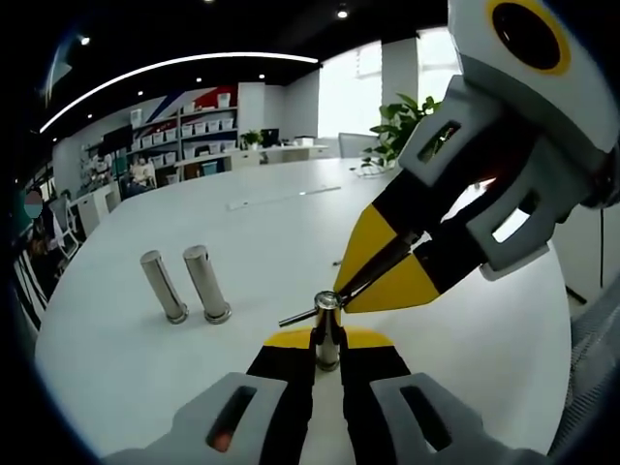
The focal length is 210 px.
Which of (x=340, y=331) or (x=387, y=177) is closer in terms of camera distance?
(x=340, y=331)

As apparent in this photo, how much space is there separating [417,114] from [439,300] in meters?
0.758

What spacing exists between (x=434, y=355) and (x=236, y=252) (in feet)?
0.793

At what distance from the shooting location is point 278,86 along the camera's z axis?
4.326 meters

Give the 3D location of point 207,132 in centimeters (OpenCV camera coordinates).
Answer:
(-259.9, -238.4, 366.6)

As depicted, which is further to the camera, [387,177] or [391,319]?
[387,177]

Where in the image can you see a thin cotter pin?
[301, 316]

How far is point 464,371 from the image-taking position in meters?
0.099

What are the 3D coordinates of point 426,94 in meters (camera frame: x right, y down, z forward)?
(1.322, -1.817, 1.883)

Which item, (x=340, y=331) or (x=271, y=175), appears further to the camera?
(x=271, y=175)

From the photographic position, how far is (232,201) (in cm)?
43.9

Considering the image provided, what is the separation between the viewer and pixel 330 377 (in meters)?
0.111

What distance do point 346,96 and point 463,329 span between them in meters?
3.956

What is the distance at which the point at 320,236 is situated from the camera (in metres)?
0.287

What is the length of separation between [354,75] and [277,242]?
12.580 ft

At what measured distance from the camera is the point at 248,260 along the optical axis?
231mm

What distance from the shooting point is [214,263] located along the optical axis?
0.732 ft

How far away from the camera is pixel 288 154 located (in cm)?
356.8
